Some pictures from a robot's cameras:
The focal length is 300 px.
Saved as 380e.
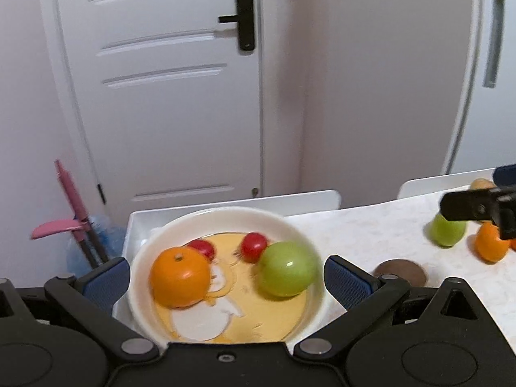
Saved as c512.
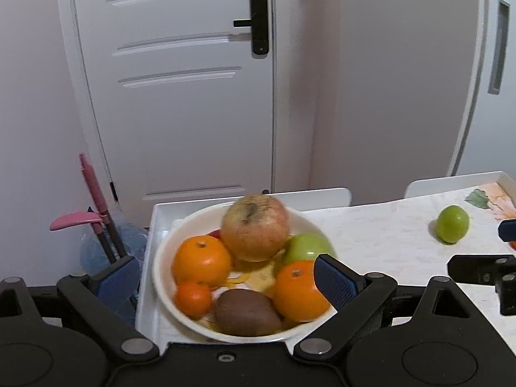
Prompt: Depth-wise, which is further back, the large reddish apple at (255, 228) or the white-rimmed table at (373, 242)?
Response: the white-rimmed table

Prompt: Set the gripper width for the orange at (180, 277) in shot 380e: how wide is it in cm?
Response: 6.0 centimetres

